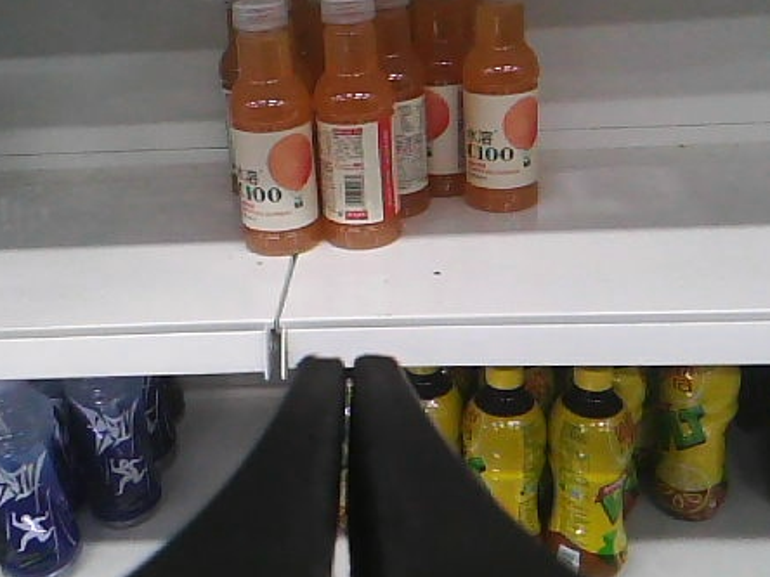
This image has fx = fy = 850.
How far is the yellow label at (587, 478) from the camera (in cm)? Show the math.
Real size ≈ 5.3 cm
Edges: (555, 476), (625, 481)
Apparent size = √((625 − 555)² + (481 − 476)²) = 70 px
Distance = focal length × real size / apparent size = 850 × 5.3 / 70 = 64.4 cm
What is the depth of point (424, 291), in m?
0.609
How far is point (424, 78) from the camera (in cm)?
72.4
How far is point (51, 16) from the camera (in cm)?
86.1
